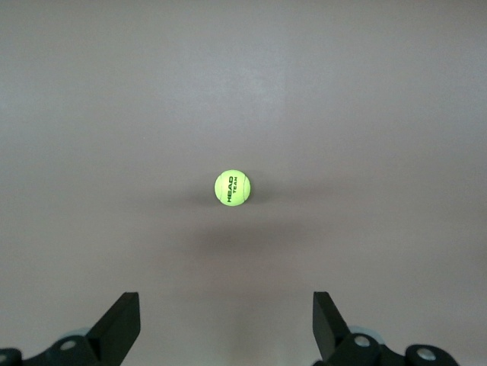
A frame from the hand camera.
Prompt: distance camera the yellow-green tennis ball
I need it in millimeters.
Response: roughly 520 mm

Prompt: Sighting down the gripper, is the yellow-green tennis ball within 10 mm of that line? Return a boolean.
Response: false

